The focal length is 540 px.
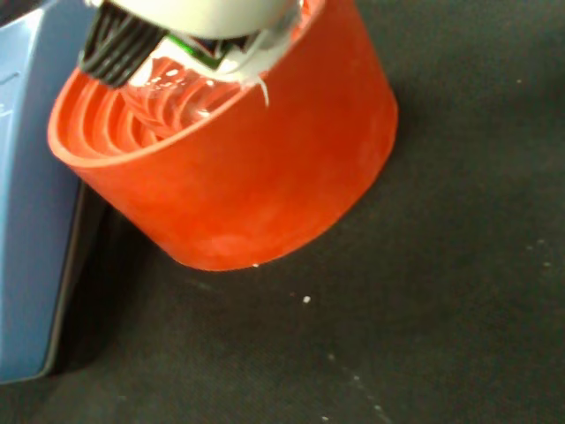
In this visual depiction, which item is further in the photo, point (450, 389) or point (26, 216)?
point (26, 216)

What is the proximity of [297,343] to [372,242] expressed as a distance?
0.105ft

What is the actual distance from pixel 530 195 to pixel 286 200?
58mm

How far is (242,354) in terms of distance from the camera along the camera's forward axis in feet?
0.447

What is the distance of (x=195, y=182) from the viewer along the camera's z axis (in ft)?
0.426

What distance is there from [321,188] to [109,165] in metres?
0.053

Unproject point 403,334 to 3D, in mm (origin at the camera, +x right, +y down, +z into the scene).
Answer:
(26, 27, 119)

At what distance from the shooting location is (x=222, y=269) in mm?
157

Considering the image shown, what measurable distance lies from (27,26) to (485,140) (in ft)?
0.496

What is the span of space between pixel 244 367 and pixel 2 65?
12.8cm

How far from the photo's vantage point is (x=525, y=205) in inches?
4.94

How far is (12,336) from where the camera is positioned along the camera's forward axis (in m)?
0.144

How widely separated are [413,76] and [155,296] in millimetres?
106

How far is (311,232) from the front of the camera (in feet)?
0.485

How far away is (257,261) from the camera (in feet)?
0.499

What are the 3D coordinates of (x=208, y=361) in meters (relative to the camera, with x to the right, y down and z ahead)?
(-0.020, 0.038, 0.140)

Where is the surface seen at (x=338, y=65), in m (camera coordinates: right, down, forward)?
(0.013, -0.036, 0.133)

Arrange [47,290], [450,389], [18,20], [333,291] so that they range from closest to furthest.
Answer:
[450,389] < [333,291] < [47,290] < [18,20]

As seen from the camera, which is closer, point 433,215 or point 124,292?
point 433,215

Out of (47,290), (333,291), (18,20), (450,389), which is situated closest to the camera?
(450,389)

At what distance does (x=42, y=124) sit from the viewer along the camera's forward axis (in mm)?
168

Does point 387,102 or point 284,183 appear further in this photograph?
point 387,102

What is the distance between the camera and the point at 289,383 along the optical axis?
12.5cm
